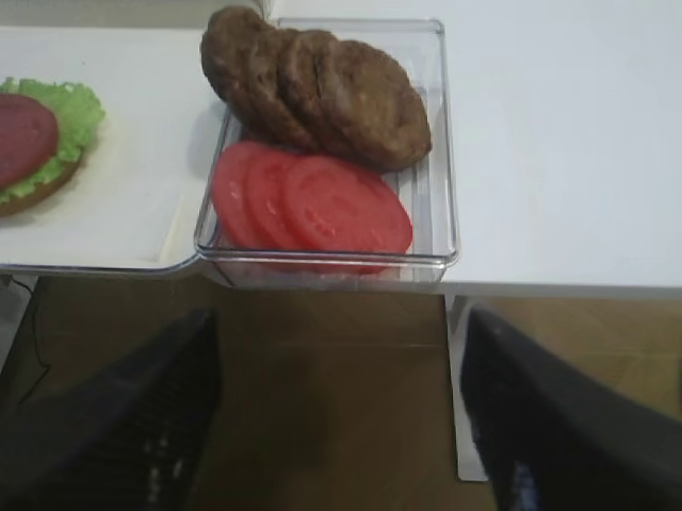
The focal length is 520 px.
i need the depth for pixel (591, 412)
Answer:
About 7.4 cm
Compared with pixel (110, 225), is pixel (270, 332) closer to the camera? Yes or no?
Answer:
No
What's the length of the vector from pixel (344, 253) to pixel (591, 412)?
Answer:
About 18.8 cm
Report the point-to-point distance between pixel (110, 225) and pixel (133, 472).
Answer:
About 27.5 cm
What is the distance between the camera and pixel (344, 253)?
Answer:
About 25.7 cm
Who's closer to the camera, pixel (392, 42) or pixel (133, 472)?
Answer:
Pixel (133, 472)
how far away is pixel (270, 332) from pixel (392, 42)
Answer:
About 81.8 cm
